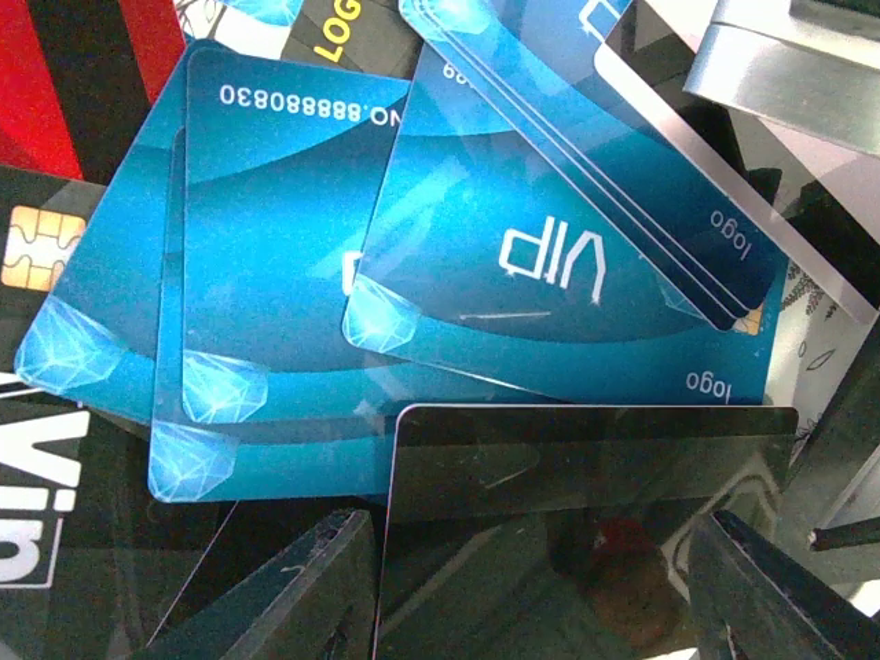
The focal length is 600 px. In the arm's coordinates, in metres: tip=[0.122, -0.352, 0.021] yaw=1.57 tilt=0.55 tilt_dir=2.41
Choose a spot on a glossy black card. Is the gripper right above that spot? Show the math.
Glossy black card: pixel (585, 481)
Where the gripper would land: (520, 529)
Offset right in the image ≈ 0.013 m
Offset up in the image ≈ 0.006 m
Image right, in the arm's axes = (cos(yaw), sin(yaw)) = (cos(1.57), sin(1.57)) = (0.001, 1.000)
Image up, in the arm's axes = (-sin(yaw), cos(yaw)) = (-1.000, 0.001)
Move = offset right × image right + offset up × image up = 0.013 × (0.001, 1.000) + 0.006 × (-1.000, 0.001) = (-0.006, 0.013) m
Goal = tip + move = (0.122, -0.352) + (-0.006, 0.013) = (0.116, -0.339) m
Distance to move = √((-0.006)² + 0.013²) = 0.014 m
Lined up (within 0.02 m)? 0.014 < 0.02, so yes
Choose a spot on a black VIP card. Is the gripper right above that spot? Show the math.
Black VIP card: pixel (22, 481)
Where the gripper would land: (520, 529)
Offset right in the image ≈ -0.071 m
Offset up in the image ≈ 0.014 m
Image right, in the arm's axes = (cos(yaw), sin(yaw)) = (cos(1.57), sin(1.57)) = (0.001, 1.000)
Image up, in the arm's axes = (-sin(yaw), cos(yaw)) = (-1.000, 0.001)
Move = offset right × image right + offset up × image up = -0.071 × (0.001, 1.000) + 0.014 × (-1.000, 0.001) = (-0.014, -0.071) m
Goal = tip + move = (0.122, -0.352) + (-0.014, -0.071) = (0.108, -0.423) m
Distance to move = √((-0.014)² + (-0.071)²) = 0.072 m
Lined up (within 0.02 m)? 0.072 ≥ 0.02, so no
